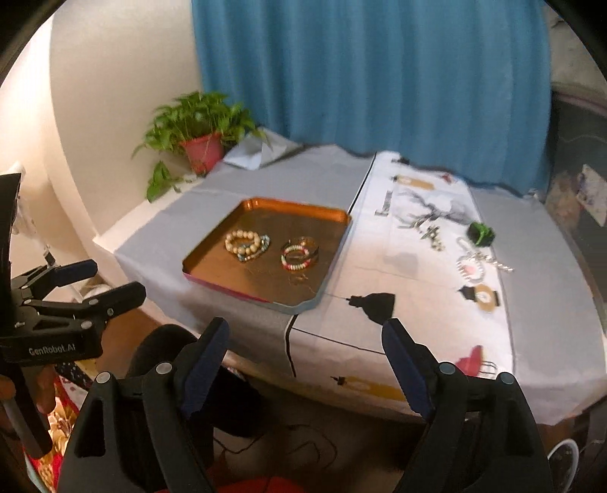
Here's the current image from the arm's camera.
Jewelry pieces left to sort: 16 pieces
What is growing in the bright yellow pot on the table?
The pot is red, not yellow, and a leafy green plant is growing in it.
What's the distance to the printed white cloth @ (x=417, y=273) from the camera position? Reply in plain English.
The distance between the lens and the printed white cloth @ (x=417, y=273) is 13.2 inches.
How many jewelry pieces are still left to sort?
There are 16 pieces left to sort.
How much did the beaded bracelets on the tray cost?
The photo can't show what the bracelets cost.
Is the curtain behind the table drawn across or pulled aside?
The curtain is drawn across.
